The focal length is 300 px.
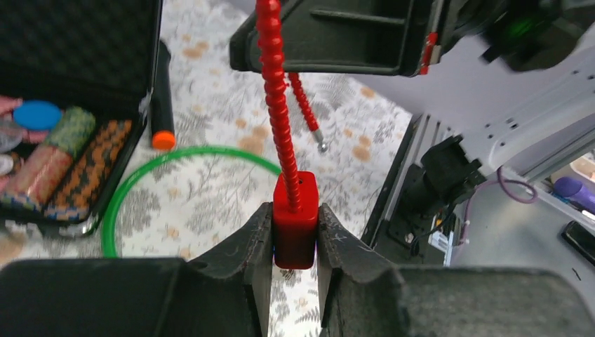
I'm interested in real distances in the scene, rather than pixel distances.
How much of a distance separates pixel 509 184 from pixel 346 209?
0.453 metres

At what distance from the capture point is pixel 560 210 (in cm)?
69.7

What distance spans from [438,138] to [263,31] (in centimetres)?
73.6

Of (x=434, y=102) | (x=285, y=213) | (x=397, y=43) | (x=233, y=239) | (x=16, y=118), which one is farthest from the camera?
(x=434, y=102)

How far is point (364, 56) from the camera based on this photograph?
15.1 cm

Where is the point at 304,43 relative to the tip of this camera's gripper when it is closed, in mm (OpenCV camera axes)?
(4, -73, -21)

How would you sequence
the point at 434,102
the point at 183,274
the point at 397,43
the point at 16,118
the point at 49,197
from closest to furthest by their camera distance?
the point at 183,274 < the point at 397,43 < the point at 49,197 < the point at 16,118 < the point at 434,102

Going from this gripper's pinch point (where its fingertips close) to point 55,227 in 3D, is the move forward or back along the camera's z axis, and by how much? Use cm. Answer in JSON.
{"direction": "forward", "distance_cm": 16.7}

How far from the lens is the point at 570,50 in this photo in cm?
22.0

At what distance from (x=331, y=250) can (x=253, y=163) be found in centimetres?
42.3

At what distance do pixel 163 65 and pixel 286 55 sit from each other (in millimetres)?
479

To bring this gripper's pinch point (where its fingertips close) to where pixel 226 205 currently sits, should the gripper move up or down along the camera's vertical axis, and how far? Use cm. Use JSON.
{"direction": "down", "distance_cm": 3.0}

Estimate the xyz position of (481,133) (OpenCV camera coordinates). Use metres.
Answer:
(0.260, -0.055, 0.425)

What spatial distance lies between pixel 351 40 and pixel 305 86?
552 millimetres

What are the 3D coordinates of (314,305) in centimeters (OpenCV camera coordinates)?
(2.1, 17.4, 39.2)

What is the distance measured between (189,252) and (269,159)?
0.663 ft

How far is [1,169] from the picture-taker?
1.144 feet

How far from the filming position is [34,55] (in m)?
0.418

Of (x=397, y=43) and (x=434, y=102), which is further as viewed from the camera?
(x=434, y=102)

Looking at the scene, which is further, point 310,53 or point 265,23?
point 310,53

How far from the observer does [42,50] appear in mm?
416

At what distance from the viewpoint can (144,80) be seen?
44.7 cm

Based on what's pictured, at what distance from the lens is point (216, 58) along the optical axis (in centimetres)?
63.9

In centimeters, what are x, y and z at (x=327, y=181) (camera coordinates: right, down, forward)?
(4.9, 1.7, 52.7)

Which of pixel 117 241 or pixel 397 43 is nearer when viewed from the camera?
pixel 397 43

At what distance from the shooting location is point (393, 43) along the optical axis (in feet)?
0.482

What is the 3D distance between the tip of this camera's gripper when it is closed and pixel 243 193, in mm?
322
